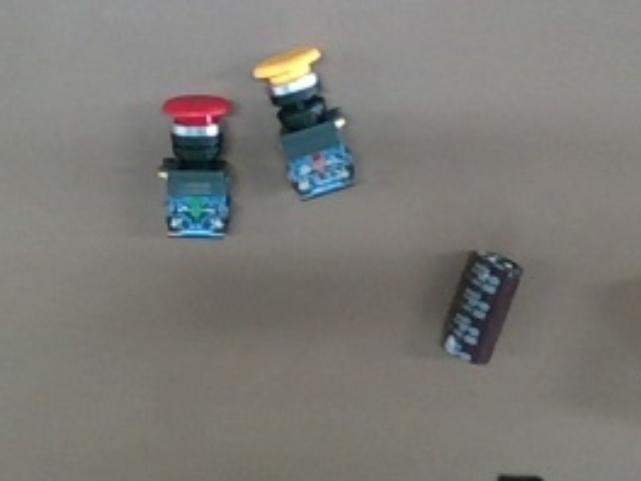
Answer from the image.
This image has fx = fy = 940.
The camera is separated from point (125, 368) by 0.583 m.
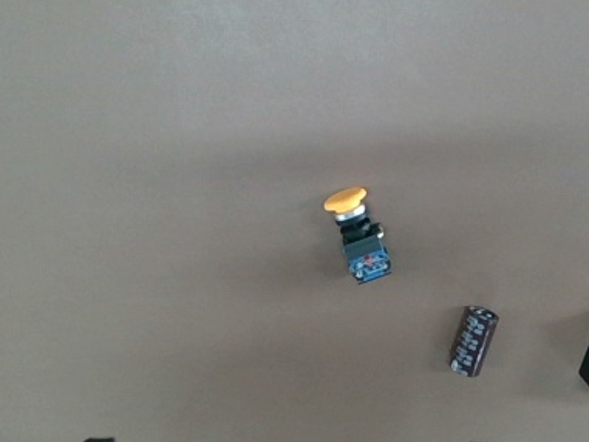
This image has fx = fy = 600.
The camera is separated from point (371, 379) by 0.582 m.
